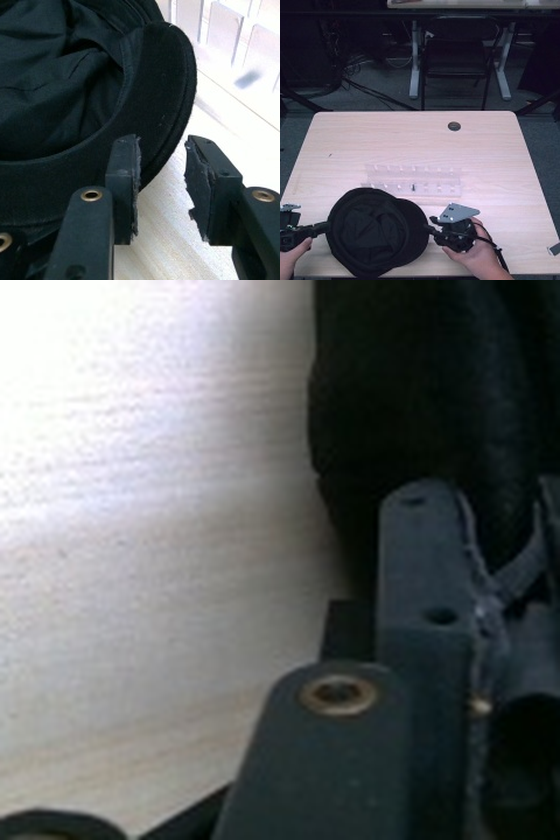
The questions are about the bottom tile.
So how far away from us is the surface at <363, 421> in this picture, in inches? Answer in JSON. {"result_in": 4.7}
please estimate depth for the surface at <300, 319>
Report lengths in inches. Answer in JSON. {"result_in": 6.7}
How much farther into the scene does the surface at <65, 740> lie than the surface at <486, 572>, in inches? Answer in JSON. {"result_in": 1.6}
Estimate the real-world distance between the surface at <486, 572> and the surface at <317, 761>. Report lengths in inches. Answer in JSON. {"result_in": 1.5}
Find the real distance, not the image one, between the surface at <300, 319> and the surface at <363, 421>. Report lengths in inches. Answer in JSON. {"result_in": 2.2}
For this image, determine the depth of the surface at <300, 488>. Report lengths in inches. Answer in JSON. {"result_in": 6.3}
What's the depth of the surface at <187, 404> in this frame, in inches? Answer in JSON. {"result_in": 6.2}
Say the depth of the surface at <317, 761>. Report lengths in inches. Answer in JSON. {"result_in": 2.6}
